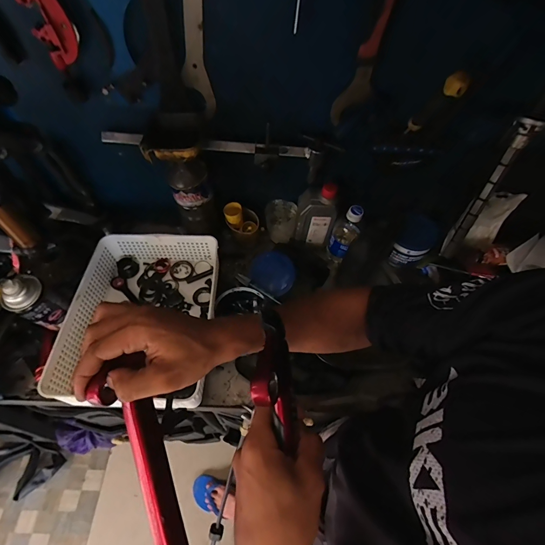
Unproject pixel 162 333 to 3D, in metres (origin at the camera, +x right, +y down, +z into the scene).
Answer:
(-0.099, 0.055, 0.290)

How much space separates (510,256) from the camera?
2.186 feet

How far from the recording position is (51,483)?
1218 millimetres

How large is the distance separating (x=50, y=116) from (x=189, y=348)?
522mm

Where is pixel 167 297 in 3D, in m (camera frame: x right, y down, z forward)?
(-0.217, 0.051, 0.669)

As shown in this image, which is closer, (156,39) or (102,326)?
(102,326)

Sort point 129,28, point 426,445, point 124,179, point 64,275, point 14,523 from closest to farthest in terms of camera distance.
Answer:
point 426,445, point 129,28, point 64,275, point 124,179, point 14,523

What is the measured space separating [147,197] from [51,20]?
1.129 ft

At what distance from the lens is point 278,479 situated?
250 millimetres

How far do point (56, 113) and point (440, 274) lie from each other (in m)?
0.804

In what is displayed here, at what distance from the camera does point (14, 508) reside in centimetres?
122.2

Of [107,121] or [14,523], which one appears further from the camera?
[14,523]

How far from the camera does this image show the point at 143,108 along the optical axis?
20.55 inches

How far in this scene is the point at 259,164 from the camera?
56.4 centimetres

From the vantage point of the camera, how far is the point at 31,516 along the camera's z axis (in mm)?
1193

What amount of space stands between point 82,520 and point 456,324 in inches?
59.48

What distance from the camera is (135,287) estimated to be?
69.5cm

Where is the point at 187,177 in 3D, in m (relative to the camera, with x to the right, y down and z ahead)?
(-0.152, -0.169, 0.577)

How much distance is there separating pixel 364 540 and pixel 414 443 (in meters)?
0.116

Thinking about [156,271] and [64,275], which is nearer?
[64,275]

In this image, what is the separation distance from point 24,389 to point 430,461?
686 mm

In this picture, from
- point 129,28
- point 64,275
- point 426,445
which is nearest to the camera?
point 426,445

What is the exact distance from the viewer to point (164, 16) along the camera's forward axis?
42.3 cm
